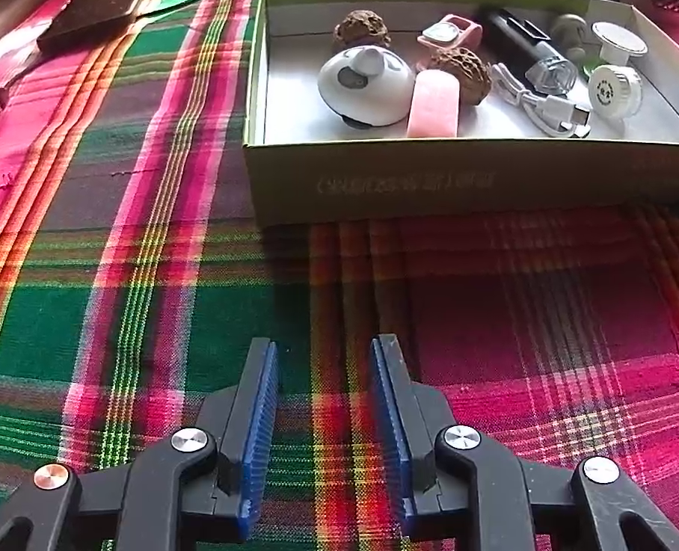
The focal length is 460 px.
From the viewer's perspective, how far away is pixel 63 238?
0.15 metres

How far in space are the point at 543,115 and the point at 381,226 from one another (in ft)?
0.32

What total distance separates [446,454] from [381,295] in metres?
0.07

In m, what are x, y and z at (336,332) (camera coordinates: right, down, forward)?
(-0.001, 0.017, 0.136)

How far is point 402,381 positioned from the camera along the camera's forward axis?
0.10 metres

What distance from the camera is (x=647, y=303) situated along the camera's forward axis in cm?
13.9

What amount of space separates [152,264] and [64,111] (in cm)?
13.1

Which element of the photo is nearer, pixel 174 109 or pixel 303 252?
pixel 303 252

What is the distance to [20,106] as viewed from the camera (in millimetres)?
210

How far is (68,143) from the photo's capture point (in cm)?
18.7

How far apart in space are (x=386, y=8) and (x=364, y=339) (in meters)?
0.19

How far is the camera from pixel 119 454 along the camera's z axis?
112 millimetres

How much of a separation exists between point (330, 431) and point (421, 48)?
201mm

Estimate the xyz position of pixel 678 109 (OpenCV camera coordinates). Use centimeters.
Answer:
(20.1, -9.1, 20.3)

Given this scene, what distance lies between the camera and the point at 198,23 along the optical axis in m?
0.25

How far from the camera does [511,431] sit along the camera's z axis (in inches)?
4.61

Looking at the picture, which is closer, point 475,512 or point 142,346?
point 475,512

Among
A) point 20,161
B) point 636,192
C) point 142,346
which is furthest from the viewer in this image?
point 20,161

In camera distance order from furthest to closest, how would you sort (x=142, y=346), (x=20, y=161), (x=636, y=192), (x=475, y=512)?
1. (x=20, y=161)
2. (x=636, y=192)
3. (x=142, y=346)
4. (x=475, y=512)

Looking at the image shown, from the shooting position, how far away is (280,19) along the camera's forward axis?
22.4 centimetres

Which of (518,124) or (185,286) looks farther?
(518,124)

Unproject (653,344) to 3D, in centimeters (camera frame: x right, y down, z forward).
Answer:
(10.7, 2.6, 13.0)

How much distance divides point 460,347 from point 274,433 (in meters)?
0.06
